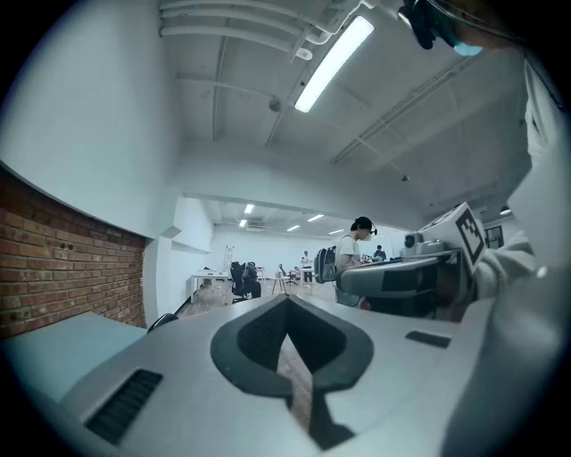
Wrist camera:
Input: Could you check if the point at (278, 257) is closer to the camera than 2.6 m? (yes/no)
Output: no
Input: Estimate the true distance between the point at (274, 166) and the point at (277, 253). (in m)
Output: 3.95 m
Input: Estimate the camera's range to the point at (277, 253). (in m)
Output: 5.60 m
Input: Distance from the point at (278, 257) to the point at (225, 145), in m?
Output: 4.53 m
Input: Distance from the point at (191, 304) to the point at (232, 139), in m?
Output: 3.92 m
